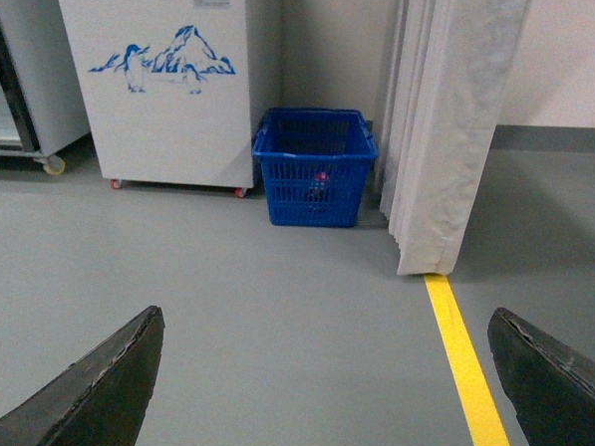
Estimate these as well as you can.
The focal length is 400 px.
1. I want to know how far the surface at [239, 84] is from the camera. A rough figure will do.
103 centimetres
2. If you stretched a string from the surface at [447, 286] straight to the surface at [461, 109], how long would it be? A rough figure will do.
41 centimetres
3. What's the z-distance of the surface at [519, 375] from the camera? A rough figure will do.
9 centimetres
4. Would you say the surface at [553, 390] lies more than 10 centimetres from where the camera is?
no
